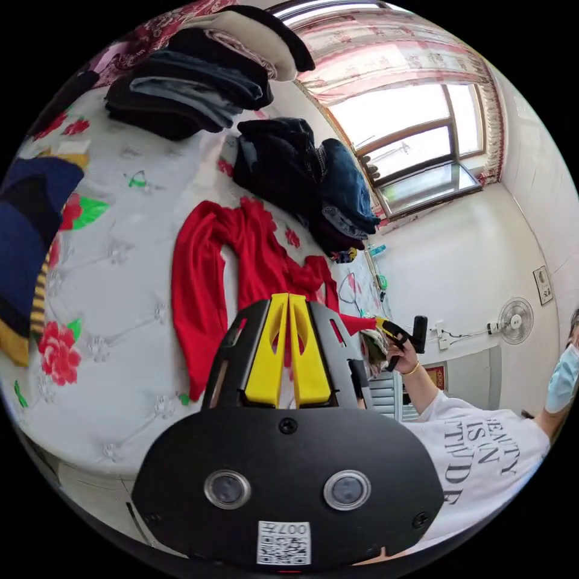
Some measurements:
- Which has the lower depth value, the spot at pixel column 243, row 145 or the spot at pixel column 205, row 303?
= spot at pixel column 205, row 303
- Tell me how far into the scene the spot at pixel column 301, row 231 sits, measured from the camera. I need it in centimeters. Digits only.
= 71.3
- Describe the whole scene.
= A black gripper with yellow fingers is held over a pale table covering printed with red flowers, where a red garment is spread out near piles of folded clothes. A person in a white shirt and a face mask is on the right, holding another gripper. Behind them are a white wall with a fan and a window with patterned curtains.
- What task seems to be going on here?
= Folding clothes.
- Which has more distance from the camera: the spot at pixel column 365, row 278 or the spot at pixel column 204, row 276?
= spot at pixel column 365, row 278
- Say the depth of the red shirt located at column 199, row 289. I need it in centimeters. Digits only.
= 28.9
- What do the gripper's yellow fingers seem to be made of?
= They seem to be made of plastic.
